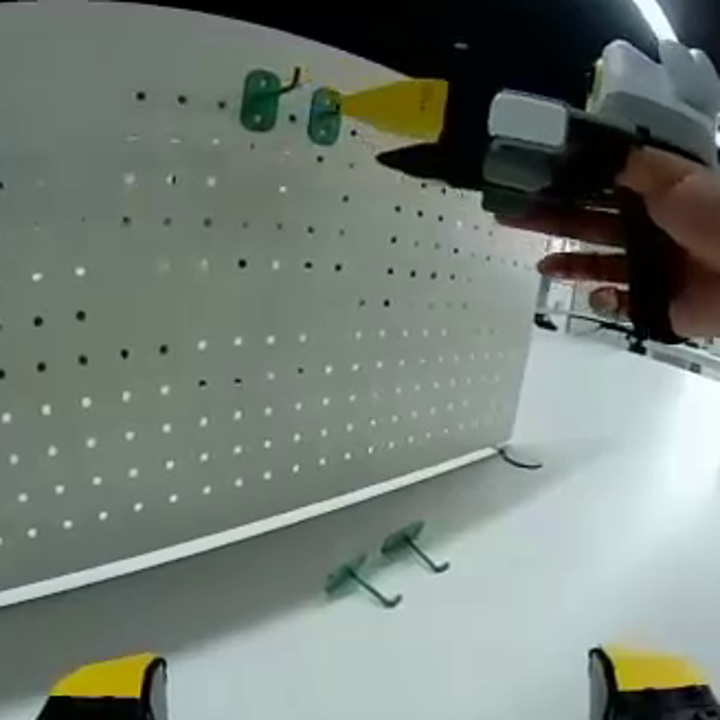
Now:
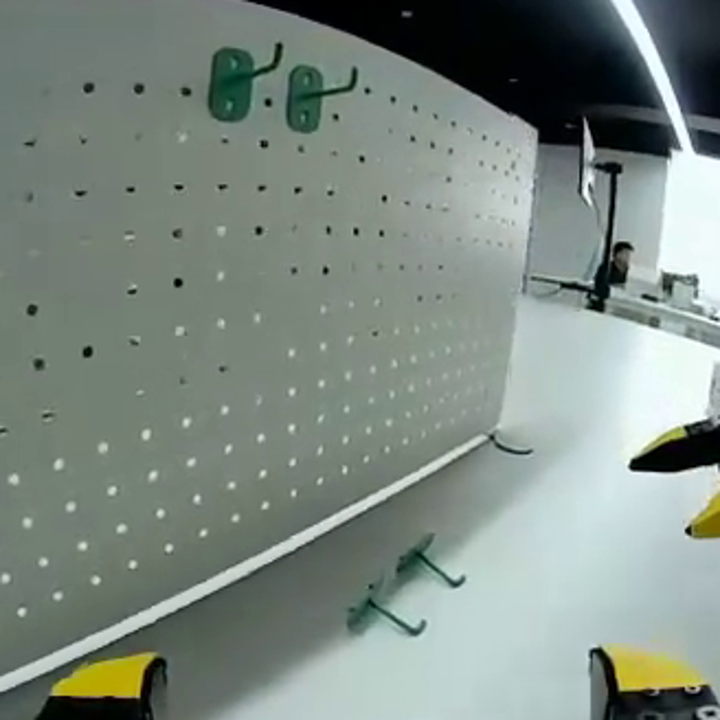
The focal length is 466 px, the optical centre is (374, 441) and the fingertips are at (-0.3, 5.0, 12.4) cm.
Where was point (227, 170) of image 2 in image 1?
[253, 173]
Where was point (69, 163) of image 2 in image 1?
[115, 157]
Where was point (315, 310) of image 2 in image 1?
[327, 304]
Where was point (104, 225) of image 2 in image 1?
[138, 211]
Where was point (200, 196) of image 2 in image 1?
[228, 194]
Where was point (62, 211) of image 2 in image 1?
[106, 196]
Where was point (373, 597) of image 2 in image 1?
[354, 569]
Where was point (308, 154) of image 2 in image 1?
[326, 164]
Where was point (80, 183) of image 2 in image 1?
[123, 174]
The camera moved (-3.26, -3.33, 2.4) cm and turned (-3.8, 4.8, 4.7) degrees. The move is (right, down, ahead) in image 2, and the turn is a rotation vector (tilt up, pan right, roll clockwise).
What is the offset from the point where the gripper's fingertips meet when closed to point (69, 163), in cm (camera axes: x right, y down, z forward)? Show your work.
Match in image 1: (115, 157)
Lens distortion: too large to triangulate
Estimated depth ≈ 14.5 cm
Right of the camera ≈ -13.5 cm
Down from the camera ≈ -12.3 cm
Offset = (right, down, depth) - fingertips = (-13.5, -12.3, 14.5) - (-0.3, 5.0, 12.4) = (-13.2, -17.3, 2.1) cm
Between the fingers? no
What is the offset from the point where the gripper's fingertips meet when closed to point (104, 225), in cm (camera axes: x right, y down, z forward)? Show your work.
Match in image 1: (138, 211)
Lens distortion: too large to triangulate
Estimated depth ≈ 17.2 cm
Right of the camera ≈ -12.5 cm
Down from the camera ≈ -10.1 cm
Offset = (right, down, depth) - fingertips = (-12.5, -10.1, 17.2) - (-0.3, 5.0, 12.4) = (-12.2, -15.1, 4.8) cm
Between the fingers? no
